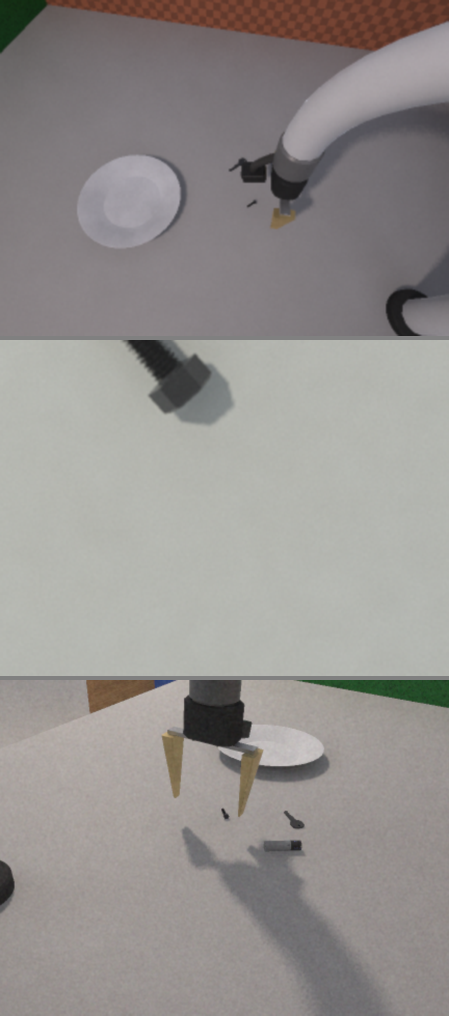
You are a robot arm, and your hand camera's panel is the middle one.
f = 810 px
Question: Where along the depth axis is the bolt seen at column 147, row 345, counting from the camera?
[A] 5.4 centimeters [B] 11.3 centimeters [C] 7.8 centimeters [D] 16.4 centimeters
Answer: [B] 11.3 centimeters

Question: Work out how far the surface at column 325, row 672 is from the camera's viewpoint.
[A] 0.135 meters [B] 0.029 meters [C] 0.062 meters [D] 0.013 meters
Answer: [A] 0.135 meters

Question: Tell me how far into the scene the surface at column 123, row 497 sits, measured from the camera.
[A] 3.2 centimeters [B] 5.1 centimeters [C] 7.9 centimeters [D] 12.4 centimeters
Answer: [D] 12.4 centimeters

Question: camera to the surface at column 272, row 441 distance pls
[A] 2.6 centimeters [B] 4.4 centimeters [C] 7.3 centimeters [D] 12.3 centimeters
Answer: [D] 12.3 centimeters

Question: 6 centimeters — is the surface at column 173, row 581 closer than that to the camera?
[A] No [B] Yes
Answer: [A] No

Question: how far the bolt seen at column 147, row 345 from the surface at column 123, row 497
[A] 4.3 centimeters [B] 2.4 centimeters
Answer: [B] 2.4 centimeters

